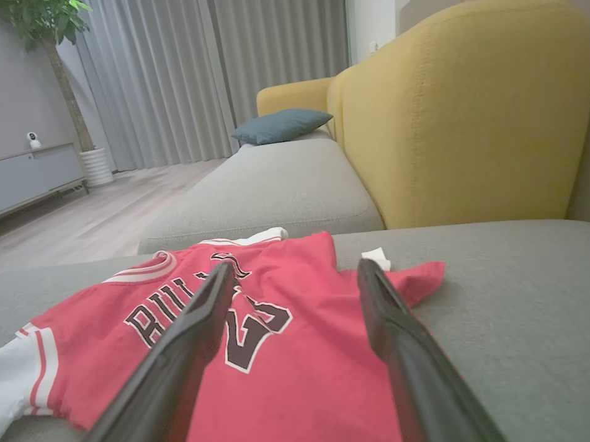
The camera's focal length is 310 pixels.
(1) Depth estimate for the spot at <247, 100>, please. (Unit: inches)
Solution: 143.5 inches.
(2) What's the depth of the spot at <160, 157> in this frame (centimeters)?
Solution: 390.2 centimeters.
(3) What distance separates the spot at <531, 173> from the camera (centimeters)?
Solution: 51.7 centimeters.
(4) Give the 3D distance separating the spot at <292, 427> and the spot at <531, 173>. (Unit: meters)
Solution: 0.564 meters.
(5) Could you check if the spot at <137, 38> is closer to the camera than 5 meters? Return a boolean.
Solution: True
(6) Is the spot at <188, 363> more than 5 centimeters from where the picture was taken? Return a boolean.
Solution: True
